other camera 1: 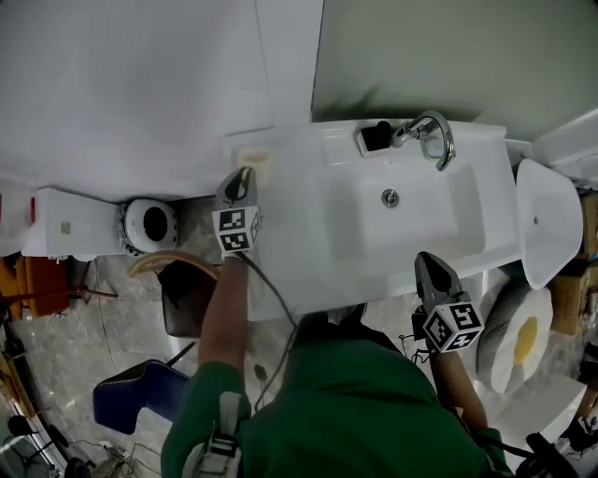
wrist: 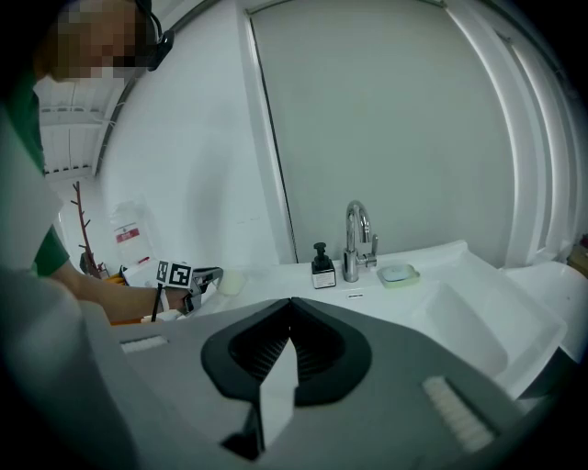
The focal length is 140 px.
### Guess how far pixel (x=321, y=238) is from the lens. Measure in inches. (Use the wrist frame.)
Roughly 23 inches.

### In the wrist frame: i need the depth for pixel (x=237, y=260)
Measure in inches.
Roughly 25 inches.

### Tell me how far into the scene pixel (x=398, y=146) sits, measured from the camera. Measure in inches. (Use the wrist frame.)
Roughly 16 inches.

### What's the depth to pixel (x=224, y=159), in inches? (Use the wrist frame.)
Roughly 19 inches.

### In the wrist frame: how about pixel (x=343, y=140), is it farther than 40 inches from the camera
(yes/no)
No.

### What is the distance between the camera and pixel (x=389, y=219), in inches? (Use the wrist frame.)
Roughly 20 inches.

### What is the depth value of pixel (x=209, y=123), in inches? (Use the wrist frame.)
Roughly 18 inches.

